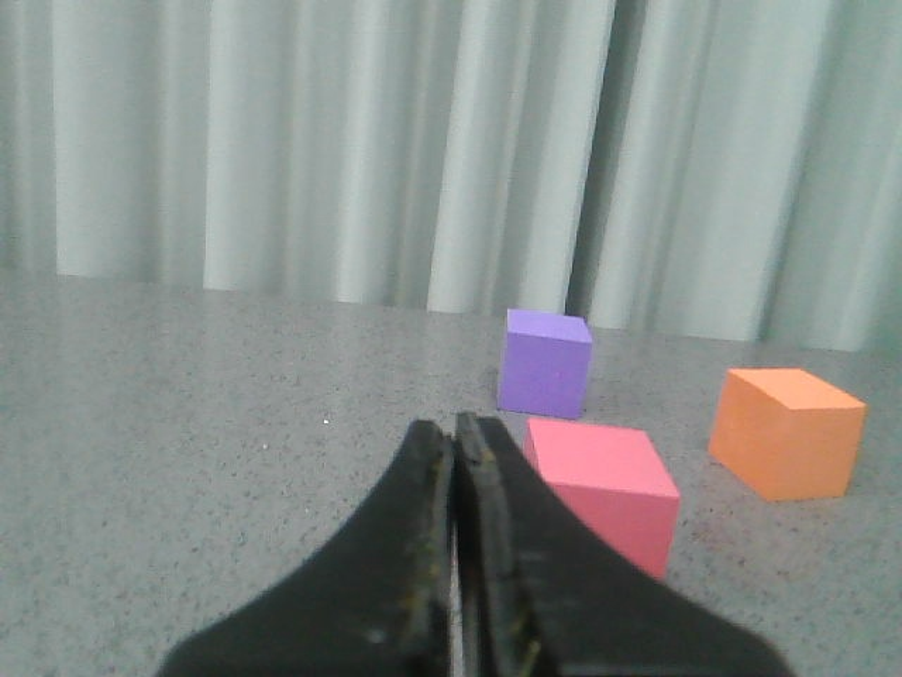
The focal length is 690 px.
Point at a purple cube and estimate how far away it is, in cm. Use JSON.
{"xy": [544, 363], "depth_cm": 49.3}
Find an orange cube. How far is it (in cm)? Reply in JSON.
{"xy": [785, 432], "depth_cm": 40.9}
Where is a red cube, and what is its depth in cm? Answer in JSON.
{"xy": [606, 491], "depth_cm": 29.4}
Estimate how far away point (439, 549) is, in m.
0.078
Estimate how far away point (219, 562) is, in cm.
31.2
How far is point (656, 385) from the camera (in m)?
0.590
